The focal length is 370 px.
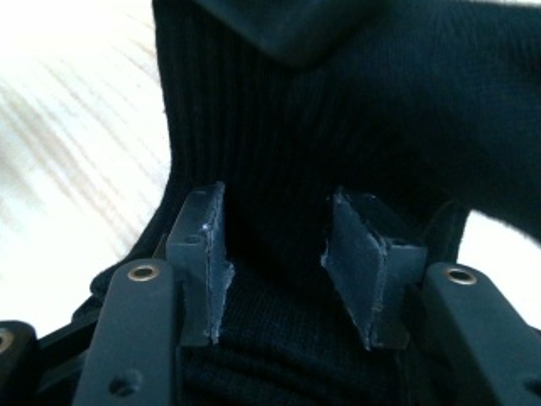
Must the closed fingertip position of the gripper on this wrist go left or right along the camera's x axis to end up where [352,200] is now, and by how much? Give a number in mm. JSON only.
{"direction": "right", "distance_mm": 17}

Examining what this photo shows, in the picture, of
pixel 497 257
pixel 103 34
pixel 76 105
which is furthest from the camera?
pixel 103 34

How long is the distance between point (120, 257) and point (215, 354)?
47 millimetres

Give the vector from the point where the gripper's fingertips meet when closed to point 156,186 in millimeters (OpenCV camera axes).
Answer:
(-43, -12, 17)

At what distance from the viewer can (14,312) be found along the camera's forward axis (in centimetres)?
10.7

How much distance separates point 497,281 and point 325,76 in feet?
0.286

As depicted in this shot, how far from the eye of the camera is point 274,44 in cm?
5.5

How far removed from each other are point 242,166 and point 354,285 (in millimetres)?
40

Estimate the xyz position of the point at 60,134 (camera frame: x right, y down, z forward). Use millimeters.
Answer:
(-83, -27, 139)

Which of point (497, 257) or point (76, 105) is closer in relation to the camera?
point (497, 257)

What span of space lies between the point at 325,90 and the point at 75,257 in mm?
93

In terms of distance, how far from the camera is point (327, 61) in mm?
73

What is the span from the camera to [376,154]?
3.25 inches

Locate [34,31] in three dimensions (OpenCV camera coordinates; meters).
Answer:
(-0.111, -0.081, 0.166)

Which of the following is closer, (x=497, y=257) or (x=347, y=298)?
(x=347, y=298)

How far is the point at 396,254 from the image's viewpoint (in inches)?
2.73

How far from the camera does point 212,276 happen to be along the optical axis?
0.075 metres

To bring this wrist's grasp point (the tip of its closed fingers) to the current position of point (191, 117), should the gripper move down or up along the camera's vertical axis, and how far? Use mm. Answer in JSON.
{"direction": "up", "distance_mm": 27}

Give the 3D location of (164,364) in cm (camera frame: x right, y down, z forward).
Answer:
(-1.4, 2.1, 4.6)

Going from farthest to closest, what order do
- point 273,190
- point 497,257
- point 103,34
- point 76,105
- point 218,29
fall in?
point 103,34
point 76,105
point 497,257
point 273,190
point 218,29

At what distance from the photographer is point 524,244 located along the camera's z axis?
124 millimetres

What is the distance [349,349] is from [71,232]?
0.095 meters

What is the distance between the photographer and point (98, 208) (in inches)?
4.90

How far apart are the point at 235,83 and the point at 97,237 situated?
73mm

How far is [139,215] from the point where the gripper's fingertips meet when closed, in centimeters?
4.9

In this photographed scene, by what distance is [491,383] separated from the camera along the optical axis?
0.046m
